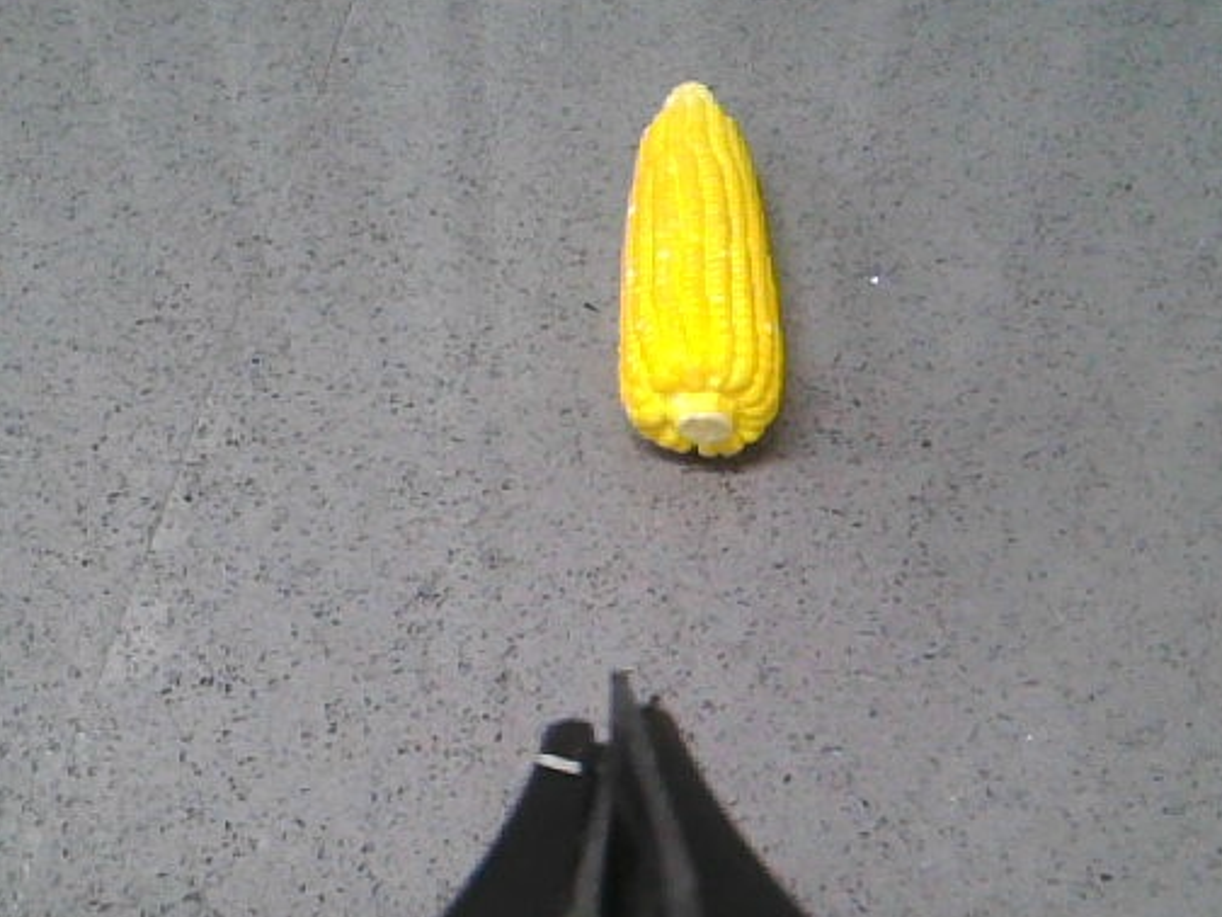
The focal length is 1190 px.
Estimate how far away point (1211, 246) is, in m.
0.46
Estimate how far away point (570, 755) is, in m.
0.10
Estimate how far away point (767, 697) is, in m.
0.33
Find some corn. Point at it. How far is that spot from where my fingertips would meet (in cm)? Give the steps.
Where the fingertips would meet: pixel (624, 809), depth ≈ 11.7 cm
Corn: pixel (701, 340), depth ≈ 35.6 cm
Forward = object depth - fingertip depth = 35.6 - 11.7 = 23.9 cm
Right of the fingertips ≈ 2.9 cm
Down from the fingertips ≈ -7.4 cm
Total distance = √(forward² + right² + down²) = √(23.9² + 2.9² + (-7.4)²) = 25.2 cm
